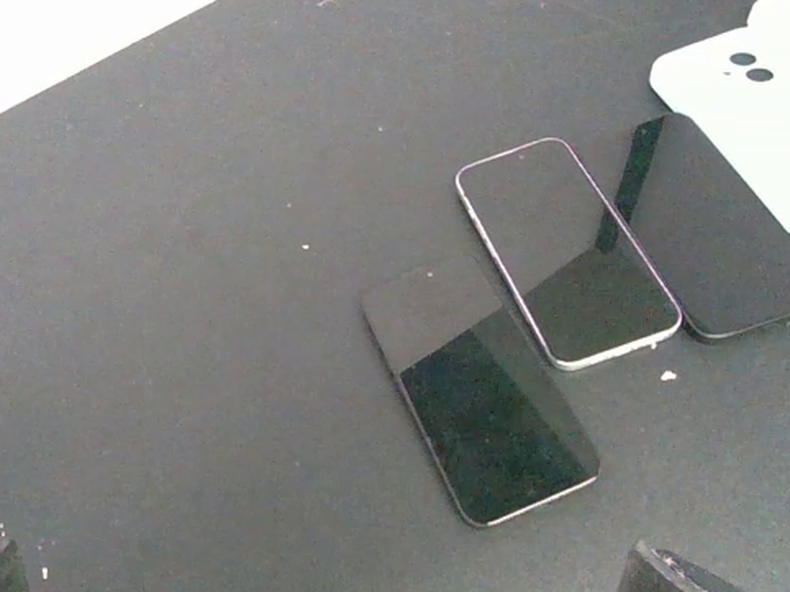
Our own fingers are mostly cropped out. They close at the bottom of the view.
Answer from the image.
Along the gripper's own up/down axis, how far is the phone case seen at [759, 91] from the gripper's pointing line? Tell me briefly.

Roughly 5.3 centimetres up.

Must the jaws be moved left so they line up with the phone case seen at [759, 91]?

Nope

How much more forward travel do the fingers need to be level with the phone case seen at [759, 91]? Tell me briefly.

Estimated 35.4 centimetres.

